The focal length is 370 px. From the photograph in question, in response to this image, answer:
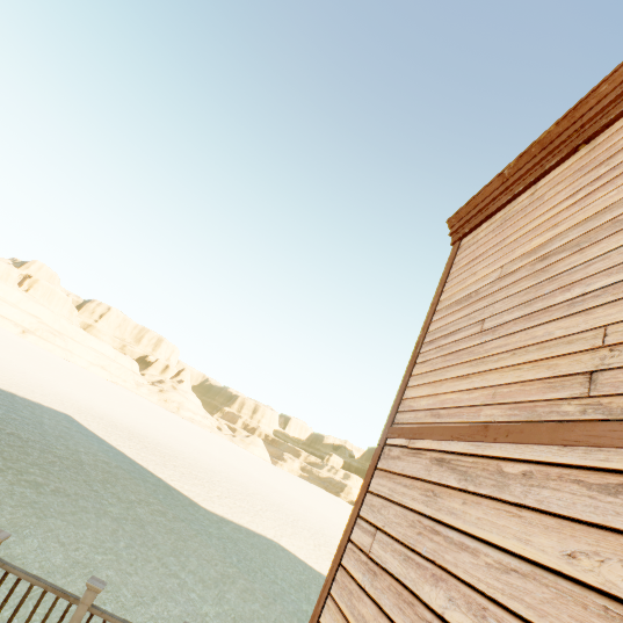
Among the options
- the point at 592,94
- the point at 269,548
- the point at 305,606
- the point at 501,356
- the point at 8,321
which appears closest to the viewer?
the point at 501,356

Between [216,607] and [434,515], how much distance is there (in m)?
5.86

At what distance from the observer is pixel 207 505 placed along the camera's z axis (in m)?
14.1

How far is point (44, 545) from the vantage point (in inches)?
218

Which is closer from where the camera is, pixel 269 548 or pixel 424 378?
pixel 424 378

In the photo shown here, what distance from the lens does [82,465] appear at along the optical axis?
10.7 metres

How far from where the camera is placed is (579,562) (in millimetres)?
1831

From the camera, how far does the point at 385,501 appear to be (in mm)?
3736

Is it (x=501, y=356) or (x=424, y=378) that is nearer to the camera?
(x=501, y=356)

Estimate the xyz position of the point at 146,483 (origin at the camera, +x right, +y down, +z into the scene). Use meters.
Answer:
(-5.80, 6.05, 12.61)

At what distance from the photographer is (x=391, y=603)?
287 cm

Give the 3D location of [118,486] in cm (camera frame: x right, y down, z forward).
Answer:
(-569, 518, 1054)

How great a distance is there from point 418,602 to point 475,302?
2871 millimetres

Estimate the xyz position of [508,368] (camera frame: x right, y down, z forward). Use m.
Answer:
(1.59, 0.47, 3.08)

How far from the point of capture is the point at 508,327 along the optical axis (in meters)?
3.37

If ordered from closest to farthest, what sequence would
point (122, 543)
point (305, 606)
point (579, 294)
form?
point (579, 294) < point (122, 543) < point (305, 606)

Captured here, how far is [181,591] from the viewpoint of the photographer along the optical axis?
6446mm

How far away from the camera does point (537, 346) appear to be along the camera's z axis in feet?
9.53

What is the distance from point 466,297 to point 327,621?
3694 mm

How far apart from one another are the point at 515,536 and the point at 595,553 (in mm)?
485

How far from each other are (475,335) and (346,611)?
2.88 meters

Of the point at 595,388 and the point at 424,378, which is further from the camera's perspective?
the point at 424,378

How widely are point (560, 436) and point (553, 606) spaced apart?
2.85 ft
